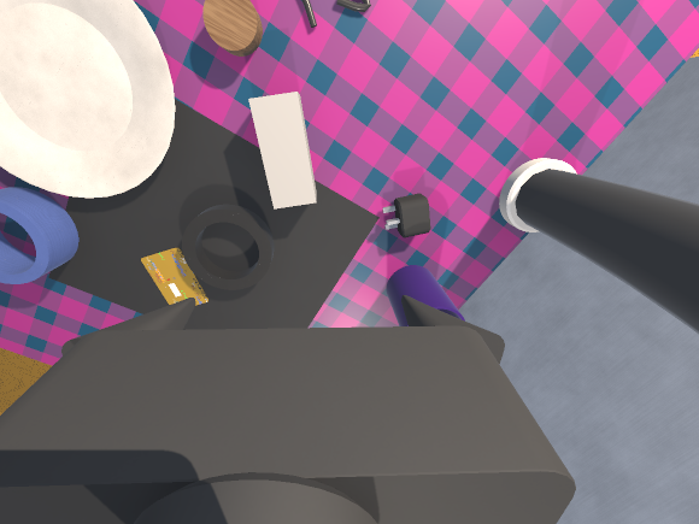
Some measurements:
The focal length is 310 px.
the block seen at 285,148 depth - 31.4 cm
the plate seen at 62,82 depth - 31.1 cm
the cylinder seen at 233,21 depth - 28.4 cm
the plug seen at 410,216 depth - 37.1 cm
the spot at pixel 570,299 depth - 53.4 cm
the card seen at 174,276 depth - 41.1 cm
